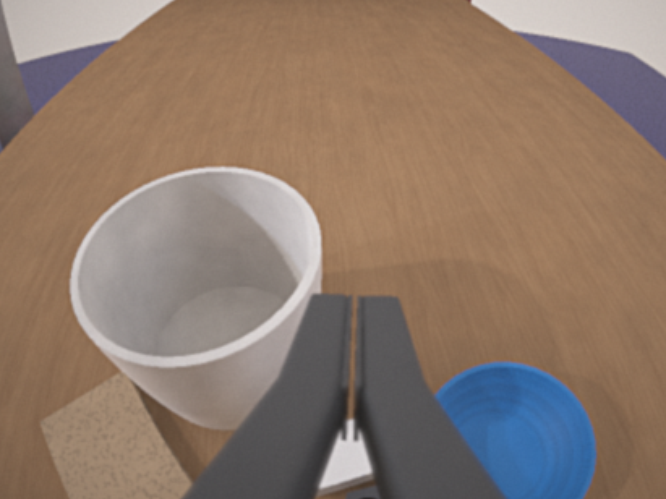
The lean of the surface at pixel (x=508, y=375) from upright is 26 degrees.
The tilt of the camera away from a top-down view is 43 degrees.
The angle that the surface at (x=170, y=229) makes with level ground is 87 degrees.
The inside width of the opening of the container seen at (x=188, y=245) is 4.6 in.
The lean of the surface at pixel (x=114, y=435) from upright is 90 degrees.
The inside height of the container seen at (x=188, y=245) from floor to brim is 3.7 in.
